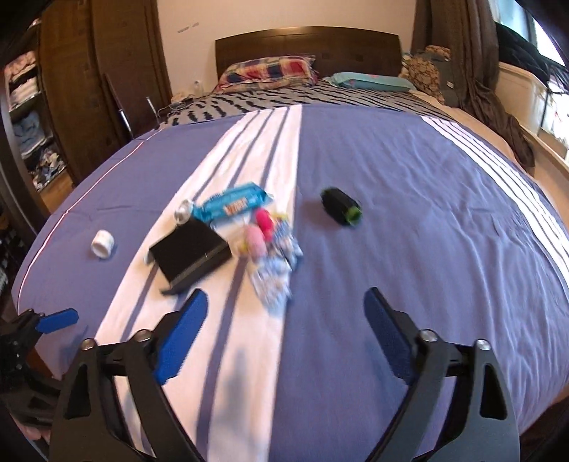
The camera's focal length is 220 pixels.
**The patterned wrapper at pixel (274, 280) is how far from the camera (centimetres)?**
About 17.8 centimetres

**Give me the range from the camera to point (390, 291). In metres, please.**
About 0.165 metres

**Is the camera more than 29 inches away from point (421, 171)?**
No

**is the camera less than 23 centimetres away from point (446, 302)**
Yes

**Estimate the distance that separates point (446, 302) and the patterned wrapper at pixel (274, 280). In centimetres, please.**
About 15.4 centimetres

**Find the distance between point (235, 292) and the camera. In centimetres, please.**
About 18.6 centimetres

